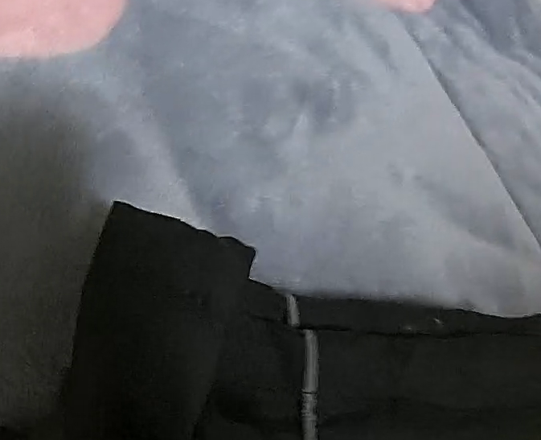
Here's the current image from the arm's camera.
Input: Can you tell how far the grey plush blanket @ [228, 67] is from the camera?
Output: Close to 17.5 centimetres.
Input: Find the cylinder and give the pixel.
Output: No cylinder in view, so I can't say.
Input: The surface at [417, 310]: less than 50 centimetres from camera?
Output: yes
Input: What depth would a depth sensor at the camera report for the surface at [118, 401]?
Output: 9.8 centimetres or so.
